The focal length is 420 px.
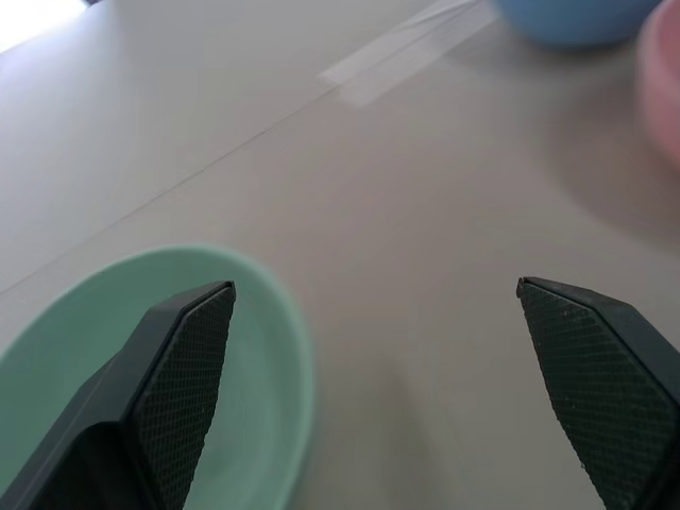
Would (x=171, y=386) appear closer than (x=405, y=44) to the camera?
Yes

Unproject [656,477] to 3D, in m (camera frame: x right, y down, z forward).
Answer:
(0.046, 0.032, 0.061)

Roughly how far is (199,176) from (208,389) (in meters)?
0.266

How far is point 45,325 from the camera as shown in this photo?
180mm

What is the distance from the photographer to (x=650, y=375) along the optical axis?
61 millimetres

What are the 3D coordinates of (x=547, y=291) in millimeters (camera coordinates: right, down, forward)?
(45, 8, 90)

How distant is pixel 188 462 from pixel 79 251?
0.298 meters

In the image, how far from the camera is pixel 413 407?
0.539ft

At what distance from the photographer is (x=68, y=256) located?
1.029 feet

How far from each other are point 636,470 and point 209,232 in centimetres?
26.1

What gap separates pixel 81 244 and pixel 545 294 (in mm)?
331

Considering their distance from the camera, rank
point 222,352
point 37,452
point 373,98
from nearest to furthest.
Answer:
point 37,452 → point 222,352 → point 373,98

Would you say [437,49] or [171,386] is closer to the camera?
[171,386]

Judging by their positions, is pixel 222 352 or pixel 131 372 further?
pixel 222 352

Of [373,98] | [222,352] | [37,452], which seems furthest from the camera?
[373,98]

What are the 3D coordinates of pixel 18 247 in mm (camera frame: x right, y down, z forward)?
(-262, -8, 337)

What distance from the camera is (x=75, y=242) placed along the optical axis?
12.58 inches

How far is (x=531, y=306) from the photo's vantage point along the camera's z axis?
0.098 meters

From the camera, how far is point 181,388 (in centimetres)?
7.0

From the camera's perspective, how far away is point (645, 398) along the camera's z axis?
61 millimetres

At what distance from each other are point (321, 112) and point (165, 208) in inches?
5.45

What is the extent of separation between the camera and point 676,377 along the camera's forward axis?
60mm
